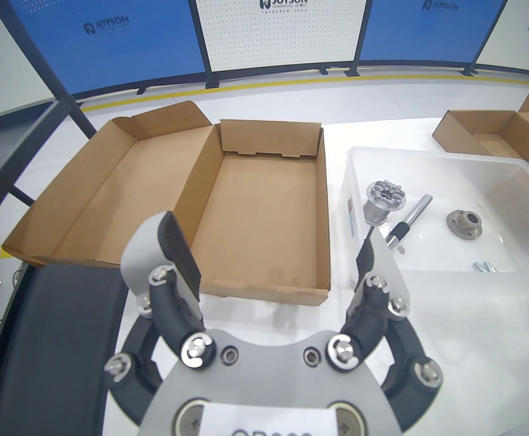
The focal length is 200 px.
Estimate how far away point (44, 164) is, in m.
1.227
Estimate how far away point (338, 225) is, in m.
0.335
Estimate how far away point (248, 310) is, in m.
0.269
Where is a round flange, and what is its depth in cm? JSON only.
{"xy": [463, 223], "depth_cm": 30.3}
